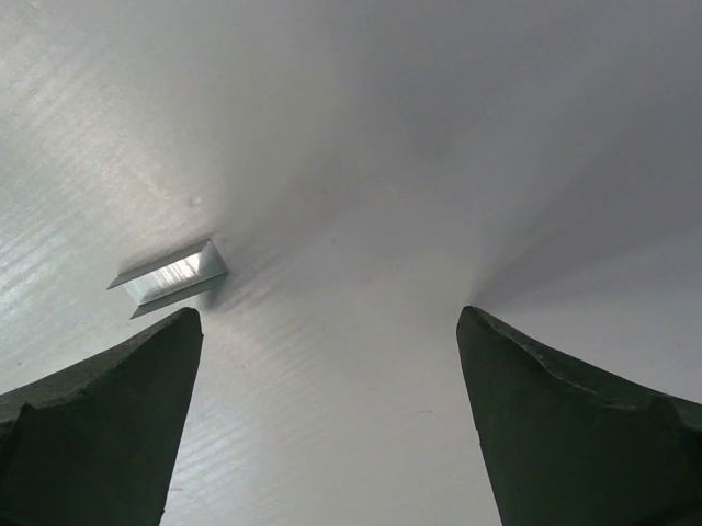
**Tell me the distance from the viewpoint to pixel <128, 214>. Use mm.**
137 mm

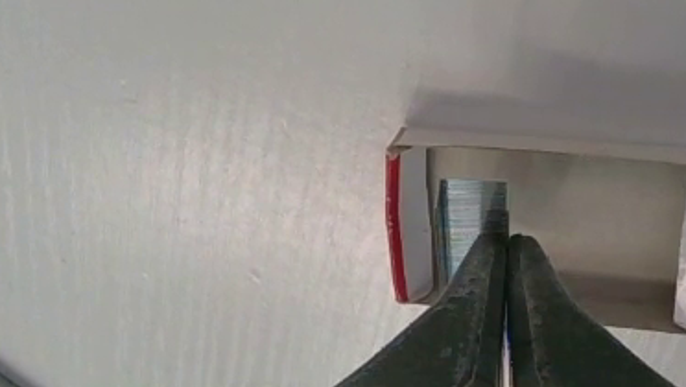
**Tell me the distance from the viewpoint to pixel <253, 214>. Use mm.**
188 mm

